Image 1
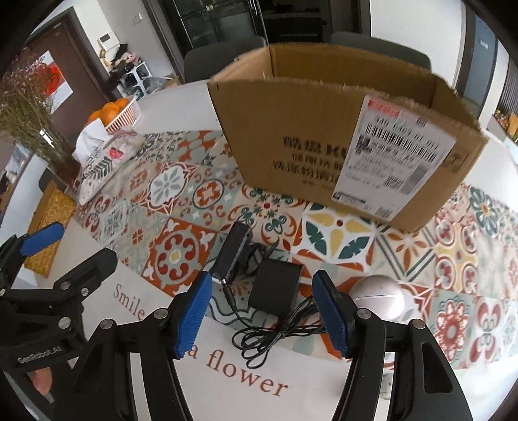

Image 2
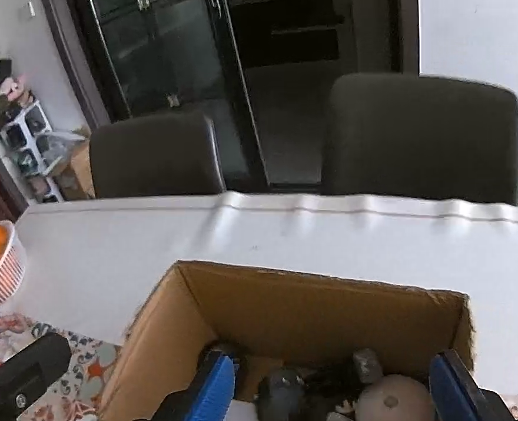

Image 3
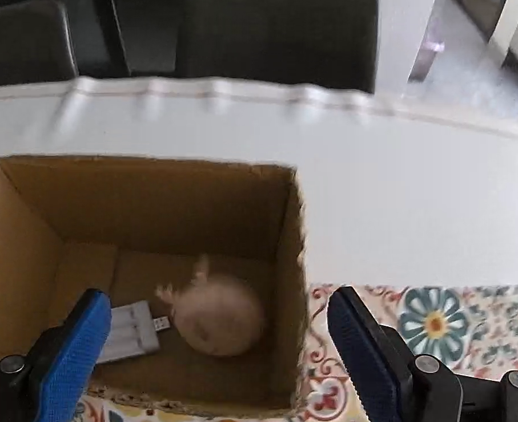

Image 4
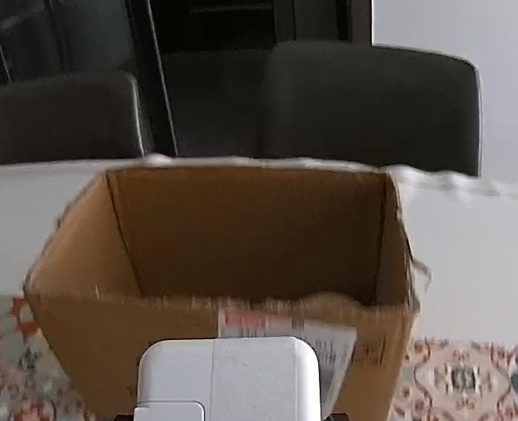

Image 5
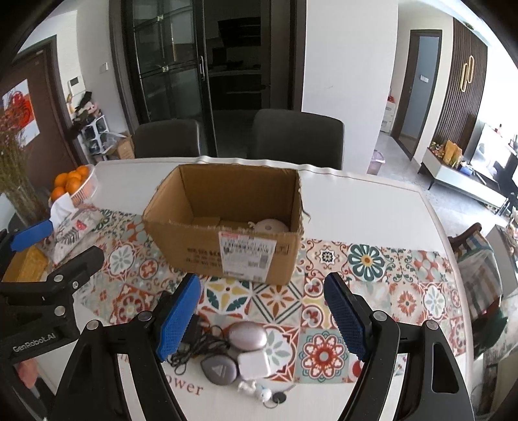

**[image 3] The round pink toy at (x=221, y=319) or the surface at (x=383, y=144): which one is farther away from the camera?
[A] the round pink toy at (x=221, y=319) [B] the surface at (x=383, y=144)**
B

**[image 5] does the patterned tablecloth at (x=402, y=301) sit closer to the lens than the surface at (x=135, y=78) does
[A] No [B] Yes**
B

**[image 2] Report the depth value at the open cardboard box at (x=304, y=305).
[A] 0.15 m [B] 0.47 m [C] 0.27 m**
C

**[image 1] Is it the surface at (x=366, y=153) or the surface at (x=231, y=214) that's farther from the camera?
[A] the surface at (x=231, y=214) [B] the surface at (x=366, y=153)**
A

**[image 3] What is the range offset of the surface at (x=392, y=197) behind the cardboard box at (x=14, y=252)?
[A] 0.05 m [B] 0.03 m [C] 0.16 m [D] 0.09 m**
C

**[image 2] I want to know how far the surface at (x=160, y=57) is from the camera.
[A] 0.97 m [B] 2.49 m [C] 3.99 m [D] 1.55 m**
D

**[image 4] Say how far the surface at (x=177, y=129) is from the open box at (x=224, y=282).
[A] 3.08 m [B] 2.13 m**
B

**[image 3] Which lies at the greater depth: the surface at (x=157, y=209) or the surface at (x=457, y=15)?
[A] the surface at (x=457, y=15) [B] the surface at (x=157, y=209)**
A

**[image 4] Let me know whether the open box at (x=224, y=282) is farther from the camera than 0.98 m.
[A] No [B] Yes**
A

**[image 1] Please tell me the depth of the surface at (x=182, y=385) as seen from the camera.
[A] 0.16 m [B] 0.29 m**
A

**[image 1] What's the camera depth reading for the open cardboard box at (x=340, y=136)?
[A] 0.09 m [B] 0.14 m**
B

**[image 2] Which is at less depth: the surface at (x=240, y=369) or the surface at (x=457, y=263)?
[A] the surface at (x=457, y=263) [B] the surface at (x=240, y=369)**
B

